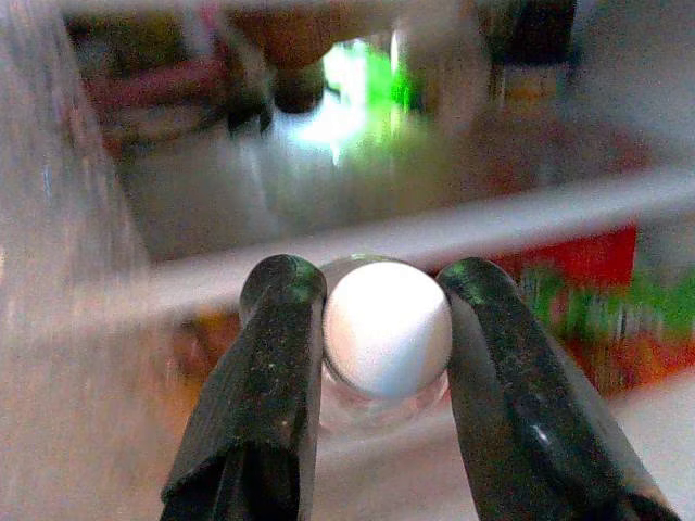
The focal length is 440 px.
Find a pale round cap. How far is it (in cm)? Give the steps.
Pixel: (387, 317)
Edge pixels: (387, 262), (387, 397)
Span in pixels = 397 - 262 = 135 px
Real span ≈ 2.7 cm
Distance from the camera = focal length × real span / span in pixels = 440 × 2.7 / 135 = 8.8 cm
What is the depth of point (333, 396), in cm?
9.1
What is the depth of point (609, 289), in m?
0.423
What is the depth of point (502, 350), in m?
0.067
